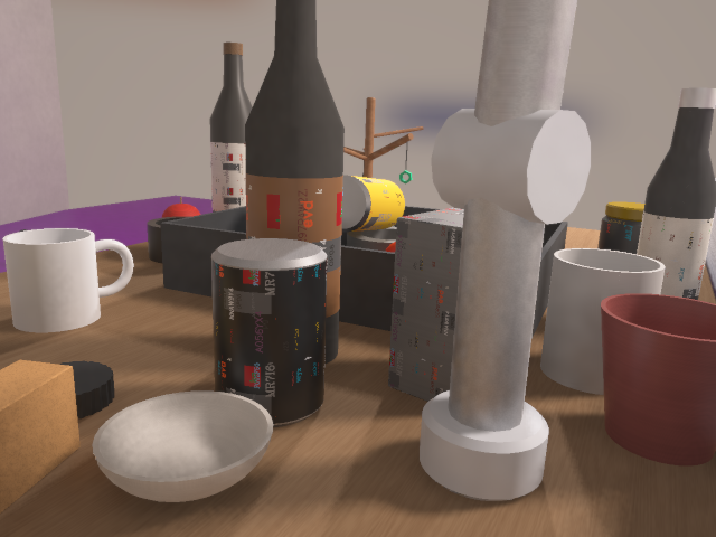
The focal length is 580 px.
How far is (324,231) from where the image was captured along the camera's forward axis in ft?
1.440

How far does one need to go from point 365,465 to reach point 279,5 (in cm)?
32.0

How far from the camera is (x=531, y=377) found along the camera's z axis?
458mm

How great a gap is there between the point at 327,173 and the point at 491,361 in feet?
0.652

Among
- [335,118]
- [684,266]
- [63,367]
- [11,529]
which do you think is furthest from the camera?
[684,266]

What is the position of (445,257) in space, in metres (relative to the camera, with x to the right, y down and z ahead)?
(0.058, -0.007, 0.381)

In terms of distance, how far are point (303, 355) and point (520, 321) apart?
139 millimetres

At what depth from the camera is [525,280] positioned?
289mm

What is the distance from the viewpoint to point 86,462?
12.87 inches

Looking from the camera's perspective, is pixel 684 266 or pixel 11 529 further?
pixel 684 266

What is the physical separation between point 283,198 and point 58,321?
251 mm

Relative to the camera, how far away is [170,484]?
0.269m

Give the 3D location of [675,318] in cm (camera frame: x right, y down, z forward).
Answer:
(21.5, 3.4, 39.2)

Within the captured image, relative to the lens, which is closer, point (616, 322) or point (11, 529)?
point (11, 529)

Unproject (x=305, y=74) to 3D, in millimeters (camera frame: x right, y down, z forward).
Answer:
(-38, -140, 418)

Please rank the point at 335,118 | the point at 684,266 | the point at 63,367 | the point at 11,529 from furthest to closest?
the point at 684,266
the point at 335,118
the point at 63,367
the point at 11,529

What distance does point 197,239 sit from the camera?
622 mm

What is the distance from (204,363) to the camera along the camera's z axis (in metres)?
0.463

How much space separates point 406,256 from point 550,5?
0.187 meters

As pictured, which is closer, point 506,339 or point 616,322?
point 506,339

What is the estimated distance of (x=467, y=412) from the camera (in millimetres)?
311

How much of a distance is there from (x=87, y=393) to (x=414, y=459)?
0.697 feet

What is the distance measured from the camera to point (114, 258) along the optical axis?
77.8cm
